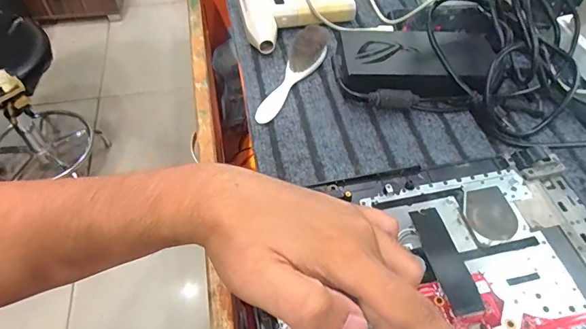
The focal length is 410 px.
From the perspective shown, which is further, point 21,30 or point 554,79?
point 21,30

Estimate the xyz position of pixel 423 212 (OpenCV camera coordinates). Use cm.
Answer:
(10.6, 3.9, 33.1)

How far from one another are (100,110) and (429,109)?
4.489 ft

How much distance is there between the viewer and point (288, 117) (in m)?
0.42

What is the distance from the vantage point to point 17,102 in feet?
3.19

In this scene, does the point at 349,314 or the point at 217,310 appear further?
the point at 217,310

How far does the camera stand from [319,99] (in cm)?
44.0

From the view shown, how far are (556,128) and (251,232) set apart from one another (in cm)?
37.0

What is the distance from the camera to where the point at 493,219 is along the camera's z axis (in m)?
0.34

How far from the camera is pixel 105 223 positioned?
0.24m

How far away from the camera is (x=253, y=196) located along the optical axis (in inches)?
8.73

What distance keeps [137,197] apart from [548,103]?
426 millimetres

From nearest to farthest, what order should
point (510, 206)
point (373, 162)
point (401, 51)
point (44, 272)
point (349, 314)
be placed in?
1. point (349, 314)
2. point (44, 272)
3. point (510, 206)
4. point (373, 162)
5. point (401, 51)

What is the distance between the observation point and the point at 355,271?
194 millimetres

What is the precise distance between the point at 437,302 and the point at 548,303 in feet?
0.27

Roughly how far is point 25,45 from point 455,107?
3.405 ft

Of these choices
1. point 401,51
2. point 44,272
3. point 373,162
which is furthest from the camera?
point 401,51

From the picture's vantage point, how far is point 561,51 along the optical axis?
0.46 m

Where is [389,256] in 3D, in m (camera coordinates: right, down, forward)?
(0.053, 0.051, 0.225)

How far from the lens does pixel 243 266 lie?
185 millimetres

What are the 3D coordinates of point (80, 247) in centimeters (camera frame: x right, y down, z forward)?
(-13.1, 5.1, 25.1)

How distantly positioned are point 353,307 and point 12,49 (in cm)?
115.4

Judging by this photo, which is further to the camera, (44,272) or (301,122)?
(301,122)
